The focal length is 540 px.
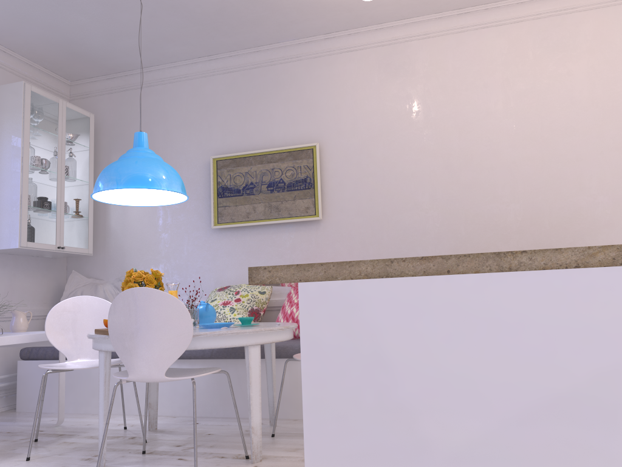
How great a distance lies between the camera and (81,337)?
335 centimetres

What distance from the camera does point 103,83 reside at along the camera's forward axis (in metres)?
5.12

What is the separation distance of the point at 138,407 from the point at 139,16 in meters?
2.82

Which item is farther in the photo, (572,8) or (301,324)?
(572,8)

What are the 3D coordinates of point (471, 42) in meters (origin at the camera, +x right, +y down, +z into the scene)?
(1.24, -1.47, 4.16)

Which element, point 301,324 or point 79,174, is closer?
point 301,324

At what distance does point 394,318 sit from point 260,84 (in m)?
3.78

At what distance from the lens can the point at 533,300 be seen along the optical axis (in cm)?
116

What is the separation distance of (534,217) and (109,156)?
3739 mm

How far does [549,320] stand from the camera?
114 centimetres

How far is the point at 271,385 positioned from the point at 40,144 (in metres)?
2.73

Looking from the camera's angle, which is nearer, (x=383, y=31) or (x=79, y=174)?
(x=383, y=31)

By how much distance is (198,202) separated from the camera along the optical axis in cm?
471

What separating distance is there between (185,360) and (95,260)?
175cm

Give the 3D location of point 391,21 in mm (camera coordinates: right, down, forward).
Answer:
(640, -1684, 4285)

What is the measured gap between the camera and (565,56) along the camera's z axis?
395 centimetres

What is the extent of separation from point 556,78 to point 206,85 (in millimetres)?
2868

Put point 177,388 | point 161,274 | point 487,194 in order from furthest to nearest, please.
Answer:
1. point 487,194
2. point 177,388
3. point 161,274

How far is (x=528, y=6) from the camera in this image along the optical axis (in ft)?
13.3

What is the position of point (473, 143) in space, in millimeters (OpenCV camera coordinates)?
(1229, -678, 4074)

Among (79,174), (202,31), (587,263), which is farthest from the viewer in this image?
(79,174)

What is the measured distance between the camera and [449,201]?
4.08 meters

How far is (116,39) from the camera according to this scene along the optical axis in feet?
14.4
